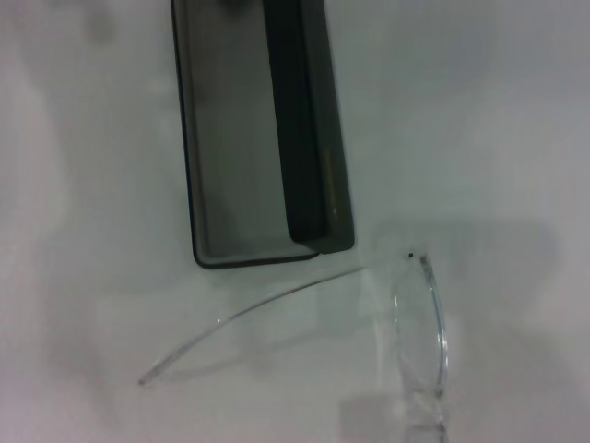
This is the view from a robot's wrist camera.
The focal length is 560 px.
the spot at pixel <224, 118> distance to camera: 313 mm.
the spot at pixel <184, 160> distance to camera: 306 mm.
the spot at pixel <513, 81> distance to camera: 347 mm.
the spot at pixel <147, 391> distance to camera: 279 mm.
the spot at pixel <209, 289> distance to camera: 293 mm.
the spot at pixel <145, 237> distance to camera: 293 mm.
